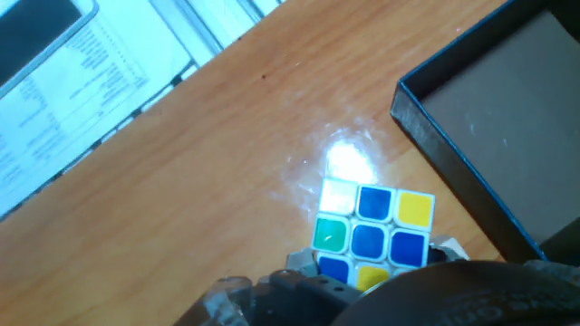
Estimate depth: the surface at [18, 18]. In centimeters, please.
Around 36.3 centimeters.
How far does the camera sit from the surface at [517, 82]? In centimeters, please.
31.6 centimeters from the camera.
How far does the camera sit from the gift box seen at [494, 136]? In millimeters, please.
It's about 313 millimeters away.
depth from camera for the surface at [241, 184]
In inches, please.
Roughly 12.9 inches from the viewpoint.
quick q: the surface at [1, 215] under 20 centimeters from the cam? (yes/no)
No
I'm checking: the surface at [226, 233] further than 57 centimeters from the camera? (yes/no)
No
